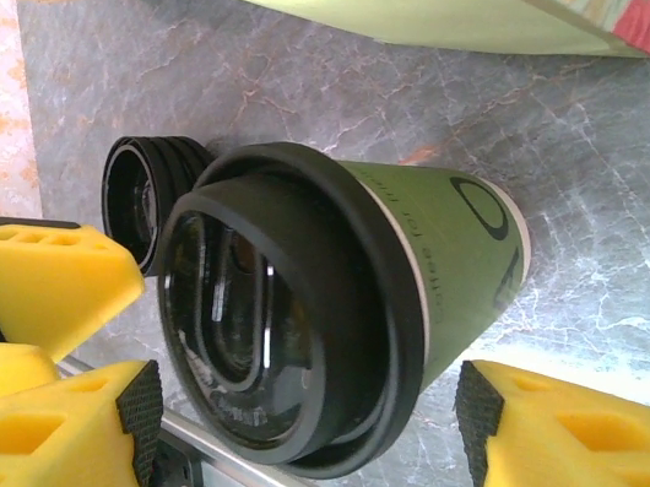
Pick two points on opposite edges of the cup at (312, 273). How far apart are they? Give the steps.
Physical size ~ 8.3 cm
Edges: (199, 178), (436, 377)
Size in pixels = sqrt((436 - 199)**2 + (377 - 178)**2) = 309 px
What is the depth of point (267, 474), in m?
0.325
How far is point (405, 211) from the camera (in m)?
0.115
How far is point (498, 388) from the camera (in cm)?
7.6
